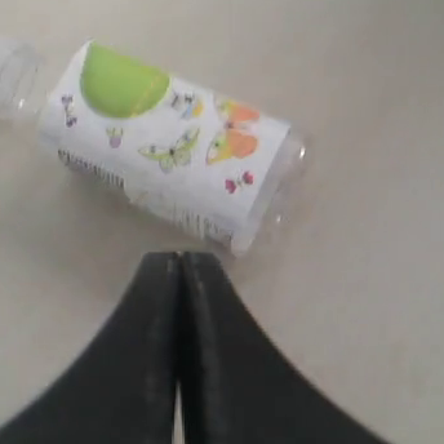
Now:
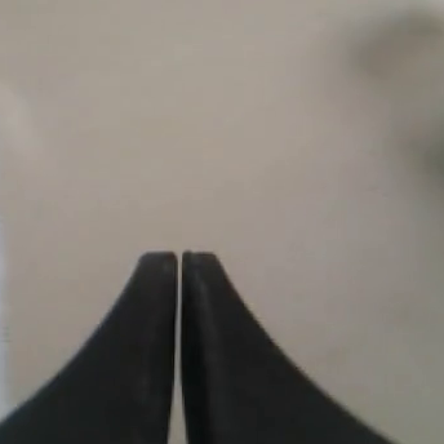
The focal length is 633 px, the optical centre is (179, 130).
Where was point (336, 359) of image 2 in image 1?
out of view
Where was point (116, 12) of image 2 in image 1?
out of view
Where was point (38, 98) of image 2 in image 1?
out of view
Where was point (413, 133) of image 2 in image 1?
out of view
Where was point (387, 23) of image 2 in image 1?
out of view
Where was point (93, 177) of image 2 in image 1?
out of view
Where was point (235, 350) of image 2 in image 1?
on the gripper
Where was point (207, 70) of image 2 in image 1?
out of view
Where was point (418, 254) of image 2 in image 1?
out of view
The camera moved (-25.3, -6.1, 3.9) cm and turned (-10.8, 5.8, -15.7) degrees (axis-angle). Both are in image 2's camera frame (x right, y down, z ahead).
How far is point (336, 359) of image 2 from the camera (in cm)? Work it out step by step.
Same point in image 1: out of view, so can't triangulate
Estimated depth: about 27.1 cm
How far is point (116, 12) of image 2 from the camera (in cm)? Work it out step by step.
Same point in image 1: out of view, so can't triangulate
Estimated depth: about 29.8 cm
